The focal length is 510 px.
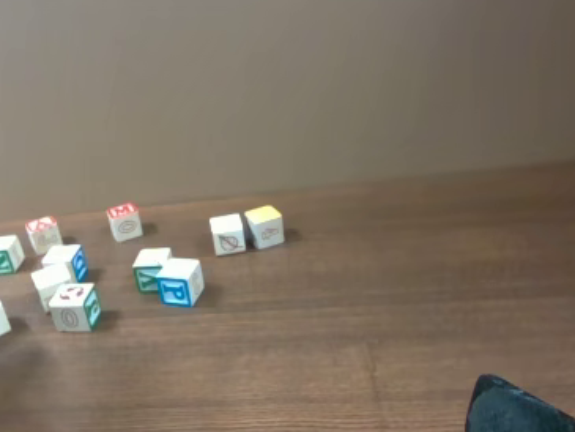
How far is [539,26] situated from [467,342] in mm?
376

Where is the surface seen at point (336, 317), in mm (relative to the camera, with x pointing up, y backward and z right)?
(-79, -408, 37)

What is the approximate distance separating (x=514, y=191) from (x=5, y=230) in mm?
594

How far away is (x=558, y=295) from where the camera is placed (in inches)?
16.47

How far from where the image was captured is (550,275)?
0.442 m

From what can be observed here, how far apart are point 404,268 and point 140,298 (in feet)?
0.769

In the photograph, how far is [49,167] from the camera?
601mm

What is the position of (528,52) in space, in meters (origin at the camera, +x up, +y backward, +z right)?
(0.176, -0.585, 0.257)

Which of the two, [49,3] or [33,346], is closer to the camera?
[33,346]

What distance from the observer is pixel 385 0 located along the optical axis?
0.548 meters

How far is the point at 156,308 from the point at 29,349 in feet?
0.356

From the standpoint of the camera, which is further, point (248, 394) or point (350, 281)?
point (350, 281)

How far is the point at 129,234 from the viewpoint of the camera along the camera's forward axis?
550 mm

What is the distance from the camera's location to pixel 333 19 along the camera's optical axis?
1.809ft

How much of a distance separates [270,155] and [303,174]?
4.8 centimetres

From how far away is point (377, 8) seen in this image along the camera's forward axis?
55.0cm

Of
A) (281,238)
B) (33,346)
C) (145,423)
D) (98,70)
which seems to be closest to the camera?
(145,423)

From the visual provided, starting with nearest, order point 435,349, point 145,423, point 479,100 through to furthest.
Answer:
point 145,423, point 435,349, point 479,100

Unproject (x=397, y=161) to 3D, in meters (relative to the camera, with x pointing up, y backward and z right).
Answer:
(0.065, -0.633, 0.129)

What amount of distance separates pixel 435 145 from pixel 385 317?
0.292 meters

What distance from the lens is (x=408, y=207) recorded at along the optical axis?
57.0 centimetres

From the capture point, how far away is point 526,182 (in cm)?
60.4

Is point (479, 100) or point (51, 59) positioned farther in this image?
point (479, 100)
